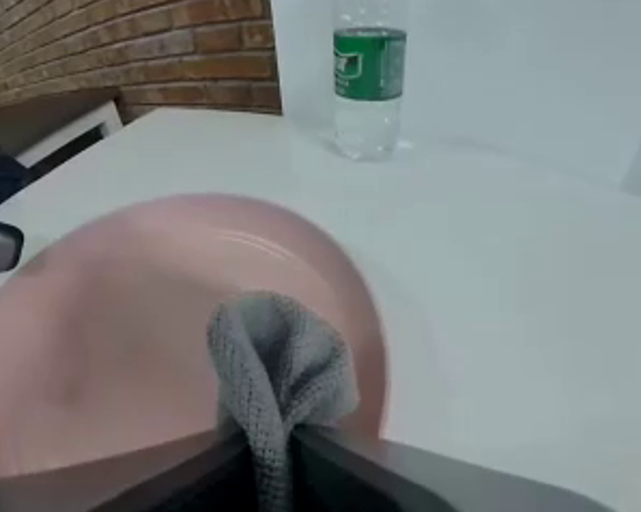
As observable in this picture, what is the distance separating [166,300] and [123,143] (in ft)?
1.119

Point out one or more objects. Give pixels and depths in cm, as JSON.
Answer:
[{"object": "grey cloth", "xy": [282, 394], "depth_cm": 9.9}]

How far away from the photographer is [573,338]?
169 millimetres

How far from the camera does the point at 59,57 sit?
75.1 cm

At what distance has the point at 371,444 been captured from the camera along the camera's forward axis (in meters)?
0.086

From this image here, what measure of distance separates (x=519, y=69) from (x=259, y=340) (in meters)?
0.352

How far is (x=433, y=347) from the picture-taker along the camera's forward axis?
0.563ft

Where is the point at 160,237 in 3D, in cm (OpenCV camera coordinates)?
(-11.6, -1.4, 21.7)

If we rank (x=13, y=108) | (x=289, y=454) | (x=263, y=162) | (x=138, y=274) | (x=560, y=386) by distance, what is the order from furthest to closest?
(x=13, y=108), (x=263, y=162), (x=138, y=274), (x=560, y=386), (x=289, y=454)

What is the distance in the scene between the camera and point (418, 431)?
13.8cm

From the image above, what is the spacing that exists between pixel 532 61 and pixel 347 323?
0.317 m

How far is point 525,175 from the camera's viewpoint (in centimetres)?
30.0

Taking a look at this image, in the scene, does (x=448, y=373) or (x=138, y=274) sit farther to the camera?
(x=138, y=274)

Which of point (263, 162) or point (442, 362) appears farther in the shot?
point (263, 162)

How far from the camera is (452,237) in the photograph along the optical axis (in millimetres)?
237

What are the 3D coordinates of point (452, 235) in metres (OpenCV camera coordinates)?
(0.099, -0.015, 0.238)

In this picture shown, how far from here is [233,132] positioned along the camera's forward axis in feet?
1.301

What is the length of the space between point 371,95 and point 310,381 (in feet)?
0.838
